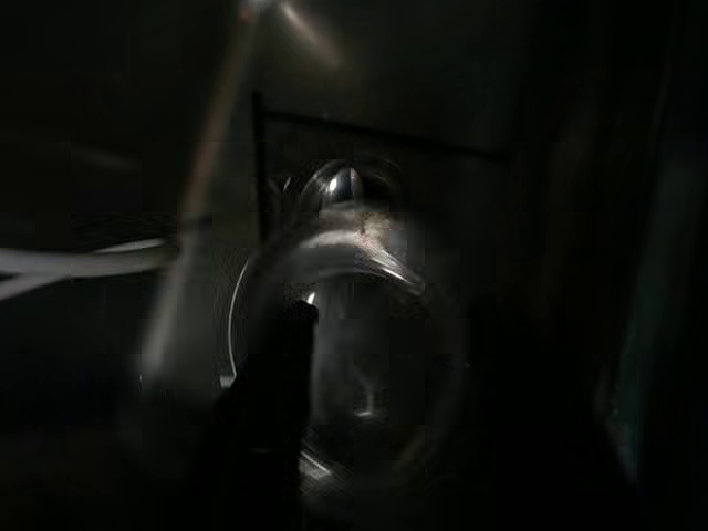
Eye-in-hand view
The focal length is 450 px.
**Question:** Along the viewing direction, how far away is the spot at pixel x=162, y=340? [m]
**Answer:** 0.365

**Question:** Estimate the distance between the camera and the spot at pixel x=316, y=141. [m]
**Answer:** 0.371

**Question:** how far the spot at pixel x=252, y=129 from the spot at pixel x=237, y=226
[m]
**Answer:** 0.086

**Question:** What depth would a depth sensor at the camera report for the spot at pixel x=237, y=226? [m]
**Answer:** 0.376

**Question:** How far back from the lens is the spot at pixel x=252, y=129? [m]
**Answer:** 0.387

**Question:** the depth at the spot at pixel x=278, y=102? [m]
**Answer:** 0.386

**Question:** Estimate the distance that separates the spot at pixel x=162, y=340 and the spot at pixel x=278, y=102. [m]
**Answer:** 0.224

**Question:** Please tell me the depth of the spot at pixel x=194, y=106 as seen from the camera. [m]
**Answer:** 0.383

